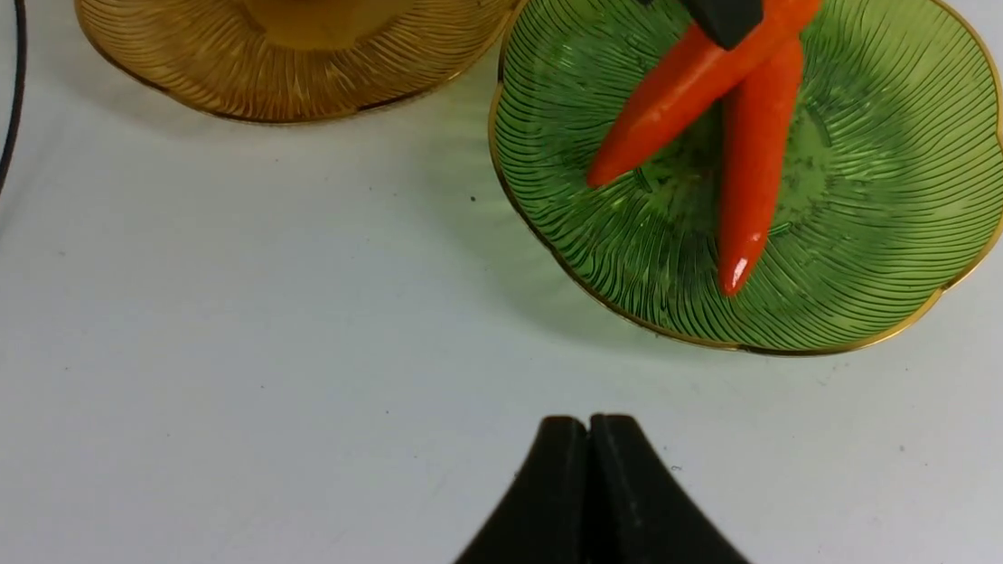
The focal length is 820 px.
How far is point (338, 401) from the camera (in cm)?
38.2
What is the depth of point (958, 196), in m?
0.410
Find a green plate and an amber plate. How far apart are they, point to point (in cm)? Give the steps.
Green plate: pixel (898, 171), depth ≈ 43.5 cm
Amber plate: pixel (264, 58), depth ≈ 44.9 cm
Difference across the image ≈ 34.6 cm
Depth difference = 44.9 - 43.5 = 1.4 cm
Total distance = √(difference across the image² + depth difference²) = √(34.6² + 1.4²) = 34.6 cm
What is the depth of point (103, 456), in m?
0.368
